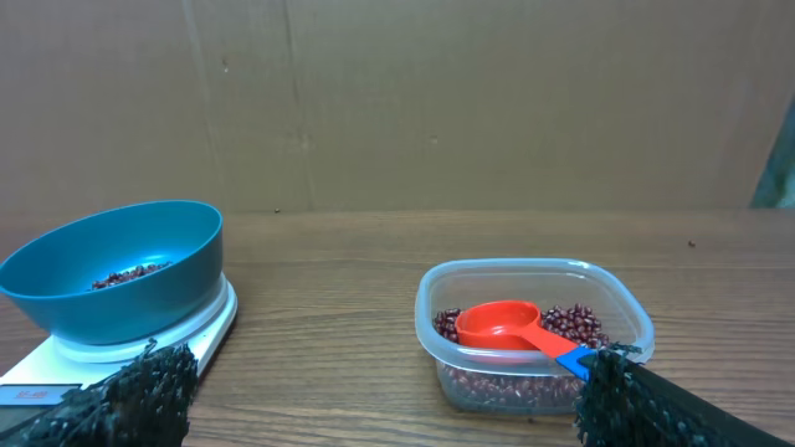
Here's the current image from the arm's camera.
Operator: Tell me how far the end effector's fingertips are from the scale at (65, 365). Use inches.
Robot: 14.4 inches.
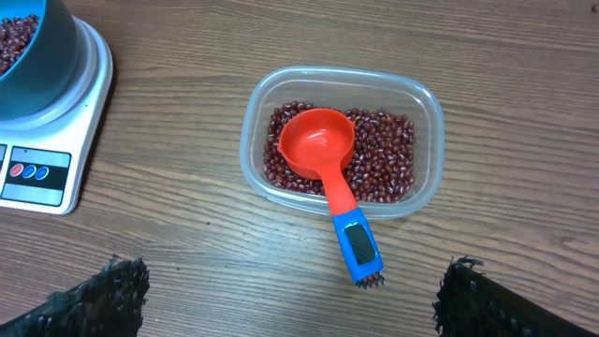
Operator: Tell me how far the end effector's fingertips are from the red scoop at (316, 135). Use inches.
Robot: 7.9 inches.
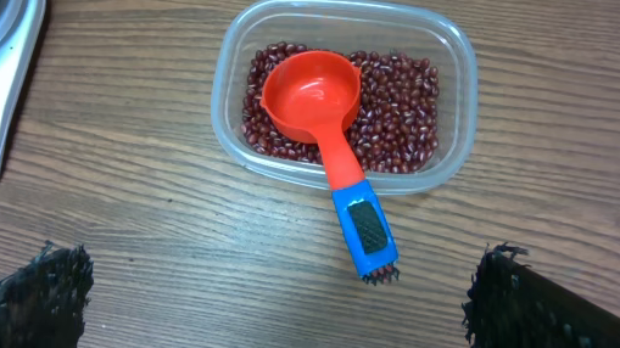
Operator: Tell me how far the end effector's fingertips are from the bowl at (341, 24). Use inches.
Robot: 8.2 inches.
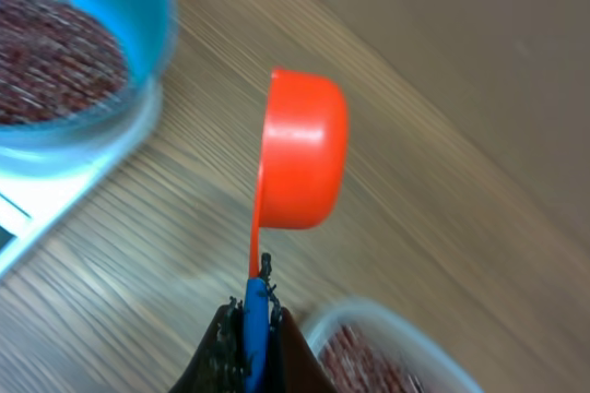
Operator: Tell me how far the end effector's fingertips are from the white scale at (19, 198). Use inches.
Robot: 8.8 inches.
